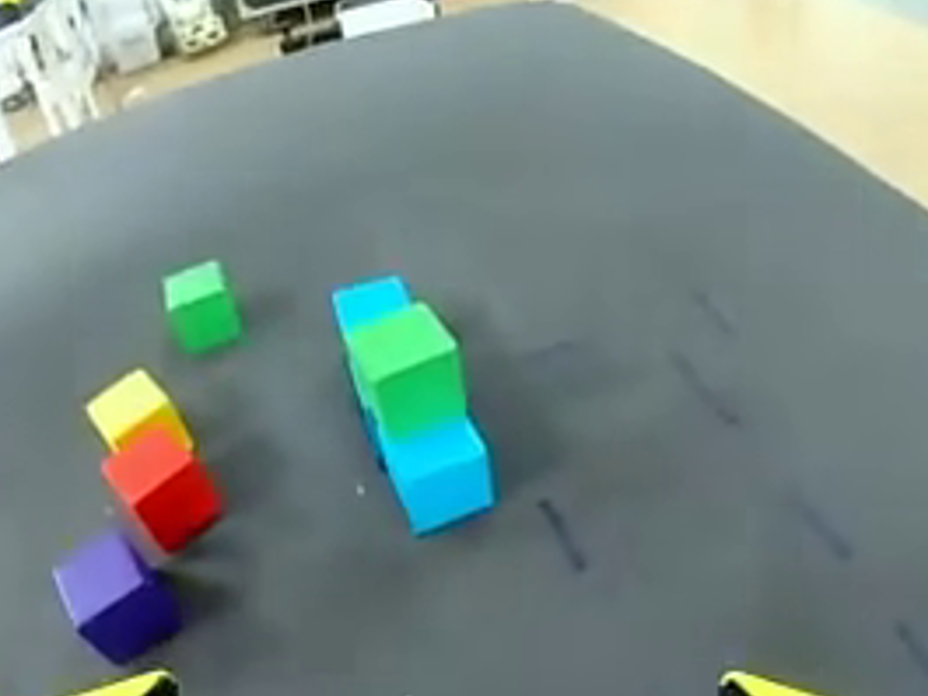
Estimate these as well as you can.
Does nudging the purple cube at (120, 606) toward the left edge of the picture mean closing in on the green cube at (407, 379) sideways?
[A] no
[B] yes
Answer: A
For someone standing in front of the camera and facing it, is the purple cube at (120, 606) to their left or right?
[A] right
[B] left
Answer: A
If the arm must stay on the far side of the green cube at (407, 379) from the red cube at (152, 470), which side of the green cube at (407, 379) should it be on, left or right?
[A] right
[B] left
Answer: A
